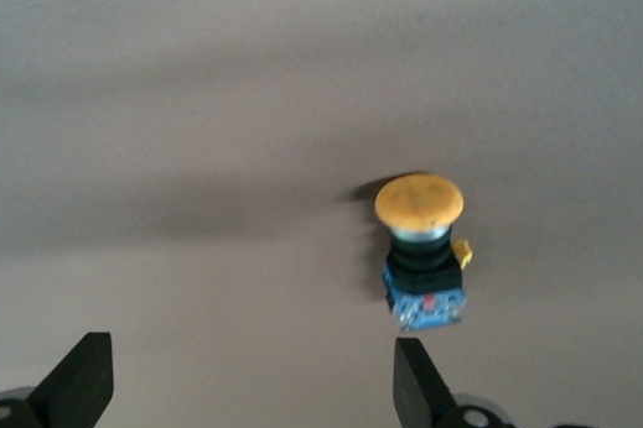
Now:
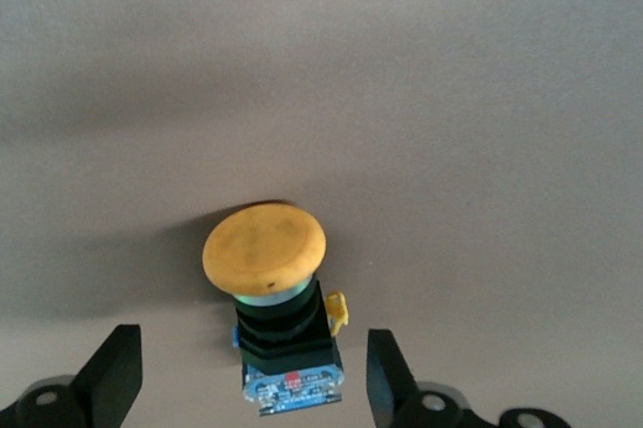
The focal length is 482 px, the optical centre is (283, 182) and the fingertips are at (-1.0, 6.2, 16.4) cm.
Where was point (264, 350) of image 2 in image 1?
[411, 276]
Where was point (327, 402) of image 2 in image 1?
[450, 324]
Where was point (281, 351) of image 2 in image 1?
[423, 278]
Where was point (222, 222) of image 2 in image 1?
[386, 186]
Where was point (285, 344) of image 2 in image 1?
[427, 273]
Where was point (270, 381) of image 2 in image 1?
[413, 301]
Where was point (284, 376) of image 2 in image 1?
[423, 298]
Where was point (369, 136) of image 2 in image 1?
[489, 119]
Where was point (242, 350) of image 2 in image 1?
[392, 279]
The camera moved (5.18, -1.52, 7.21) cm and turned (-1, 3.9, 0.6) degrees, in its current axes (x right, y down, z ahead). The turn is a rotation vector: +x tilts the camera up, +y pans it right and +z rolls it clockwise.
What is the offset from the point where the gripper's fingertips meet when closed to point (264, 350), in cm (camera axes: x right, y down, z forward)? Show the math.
Match in image 1: (411, 276)
Lens distortion: small
Corrected for the turn = (411, 276) rotated by (1, -3.9, -0.6) degrees = (377, 265)
Parallax in x = 377 − 264 = 113 px
Pixels from centre = 377 − 283 = 94 px
Depth = (focal length × move right − pixels from centre × move ahead) / parallax = (482 × 5.18 − 94 × 7.21) / 113 = (2496.76 − 677.74) / 113 = 1819.02 / 113 = 16.1 cm
Right of the camera = (x − centre x) × depth / focal length = (264 − 283) × 16.1 / 482 = -0.6 cm
Down from the camera = (y − centre y) × depth / focal length = (350 − 182) × 16.1 / 482 = 5.6 cm
From the fingertips = (right, down, depth) − fingertips = (-0.6, 5.6, 16.1) − (-1.0, 6.2, 16.4) = (0.4, -0.6, -0.3) cm
Would closing now pinch that exact spot? yes
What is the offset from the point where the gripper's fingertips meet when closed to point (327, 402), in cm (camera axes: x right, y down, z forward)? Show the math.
Match in image 1: (450, 324)
Lens distortion: small
Corrected for the turn = (450, 324) rotated by (1, -3.9, -0.6) degrees = (415, 311)
Parallax in y = 311 − 402 = -91 px
Pixels from centre = 311 − 182 = 129 px
Depth = (focal length × move down − pixels from centre × move ahead) / parallax = (482 × (-1.52) − 129 × 7.21) / (-91) = (-732.64 − 930.09) / (-91) = -1662.73 / (-91) = 18.3 cm
Right of the camera = (x − centre x) × depth / focal length = (327 − 283) × 18.3 / 482 = 1.7 cm
Down from the camera = (y − centre y) × depth / focal length = (402 − 182) × 18.3 / 482 = 8.4 cm
From the fingertips = (right, down, depth) − fingertips = (1.7, 8.4, 18.3) − (-1.0, 6.2, 16.4) = (2.7, 2.2, 1.9) cm
Would closing now pinch that exact spot? no
